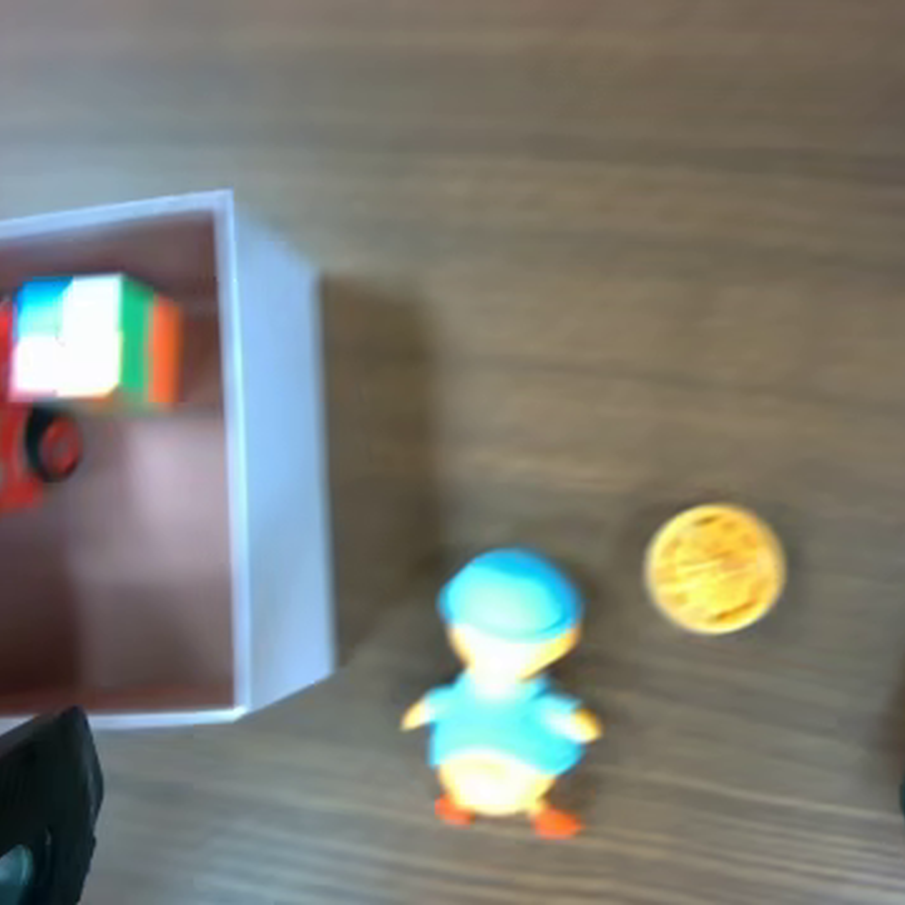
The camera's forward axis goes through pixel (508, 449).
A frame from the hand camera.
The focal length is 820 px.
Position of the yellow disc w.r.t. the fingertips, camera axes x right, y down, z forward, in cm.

(8.3, 1.0, 23.5)

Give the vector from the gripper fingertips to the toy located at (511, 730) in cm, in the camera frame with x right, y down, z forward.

(0.2, 7.5, 22.3)

